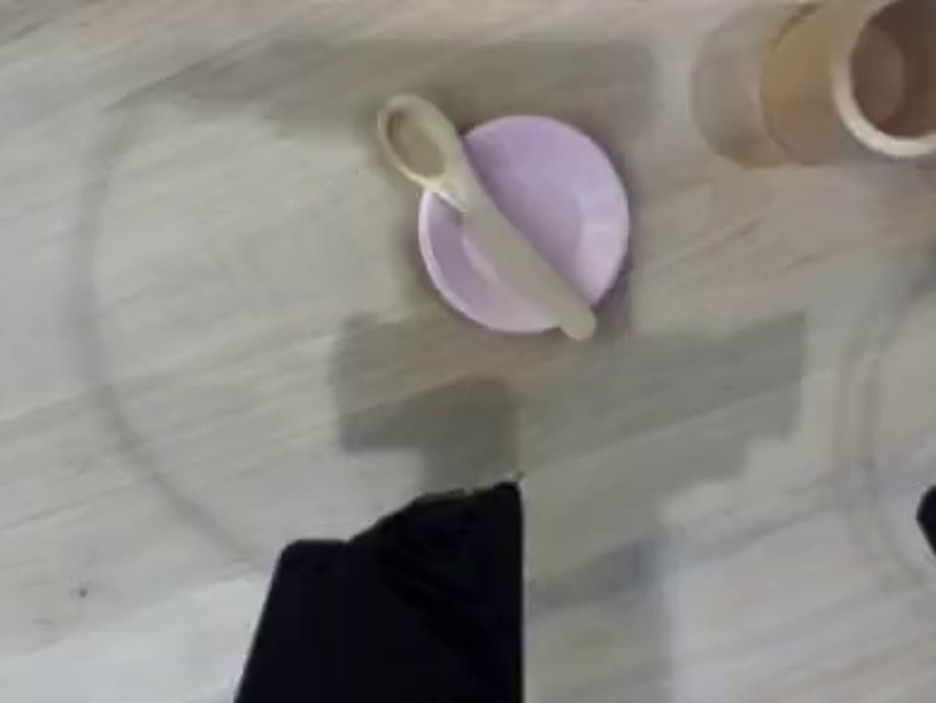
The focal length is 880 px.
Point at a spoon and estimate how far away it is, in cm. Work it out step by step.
Position in the image: (422, 145)
Edges: (390, 102), (561, 329)
Size in pixels = sqrt((561 - 390)^2 + (329 - 102)^2) = 284 px
True size ≈ 10.1 cm
Distance from the camera = focal length * true size / size in pixels = 880 * 10.1 / 284 = 31.3 cm
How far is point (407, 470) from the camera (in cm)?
36.0
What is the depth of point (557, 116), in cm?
32.8
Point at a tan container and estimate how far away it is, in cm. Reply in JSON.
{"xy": [881, 63], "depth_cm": 32.0}
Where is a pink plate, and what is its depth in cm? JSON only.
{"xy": [544, 169], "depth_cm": 32.6}
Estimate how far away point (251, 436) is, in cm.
34.8
